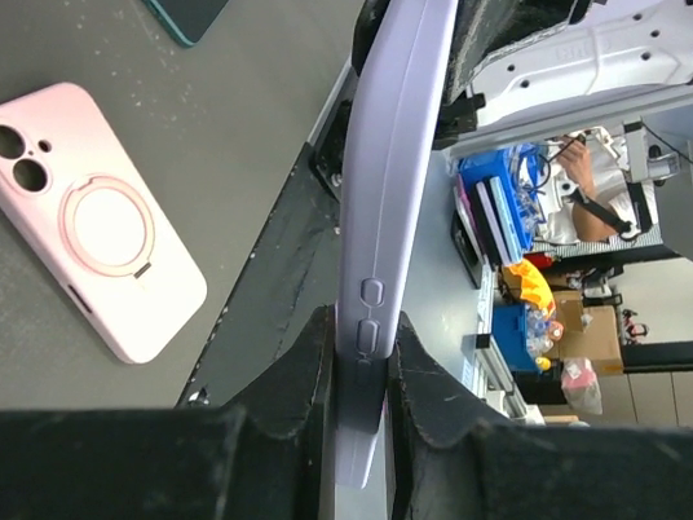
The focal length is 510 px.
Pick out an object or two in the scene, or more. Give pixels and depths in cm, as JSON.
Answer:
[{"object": "lavender case", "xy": [391, 140], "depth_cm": 6.9}]

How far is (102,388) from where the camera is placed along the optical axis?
27.6 cm

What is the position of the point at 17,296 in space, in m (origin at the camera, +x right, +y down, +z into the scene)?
(-0.158, 0.018, 0.244)

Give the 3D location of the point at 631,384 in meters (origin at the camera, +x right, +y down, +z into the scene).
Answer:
(2.399, 1.050, 4.166)

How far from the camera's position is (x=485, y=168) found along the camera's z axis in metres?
0.878

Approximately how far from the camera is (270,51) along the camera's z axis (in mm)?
463

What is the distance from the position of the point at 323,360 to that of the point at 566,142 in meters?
1.100

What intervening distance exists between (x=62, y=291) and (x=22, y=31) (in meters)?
0.138

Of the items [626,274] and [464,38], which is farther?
[626,274]

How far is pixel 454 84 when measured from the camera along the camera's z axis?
0.117m

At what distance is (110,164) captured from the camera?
0.936 ft

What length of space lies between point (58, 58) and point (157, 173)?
82mm

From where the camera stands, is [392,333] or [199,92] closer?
[392,333]

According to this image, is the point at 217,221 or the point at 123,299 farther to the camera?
the point at 217,221

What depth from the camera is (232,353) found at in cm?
36.1

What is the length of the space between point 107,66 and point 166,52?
5.4 centimetres

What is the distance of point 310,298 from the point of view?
451 mm

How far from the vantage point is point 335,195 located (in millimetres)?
514
